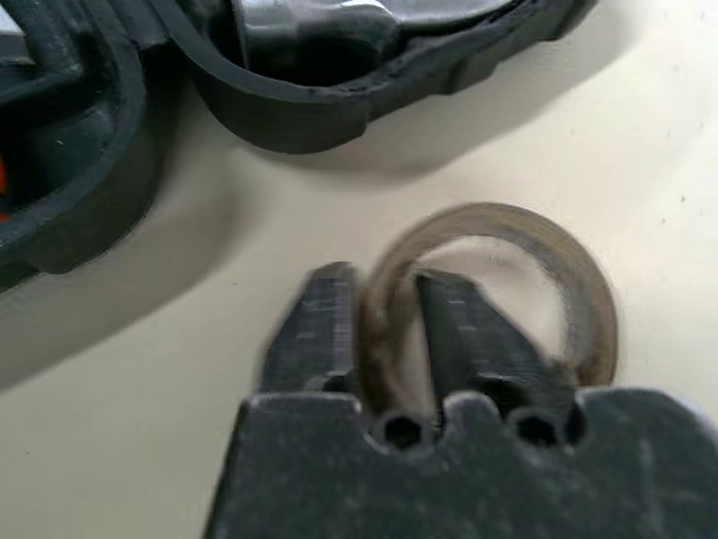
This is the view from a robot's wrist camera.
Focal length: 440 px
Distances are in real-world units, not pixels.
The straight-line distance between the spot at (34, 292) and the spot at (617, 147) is 15.3 centimeters.
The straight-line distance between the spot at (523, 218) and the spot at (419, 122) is 3.7 centimeters.
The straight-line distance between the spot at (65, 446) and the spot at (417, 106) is 11.6 centimeters.
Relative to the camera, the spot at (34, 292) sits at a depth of 10.0 centimeters.
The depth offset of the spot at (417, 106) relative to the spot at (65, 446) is 3.0 centimeters.
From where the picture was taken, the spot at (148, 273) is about 10.4 centimeters away.
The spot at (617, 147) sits 12.4 centimeters from the camera.
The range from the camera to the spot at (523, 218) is 11.4 centimeters.
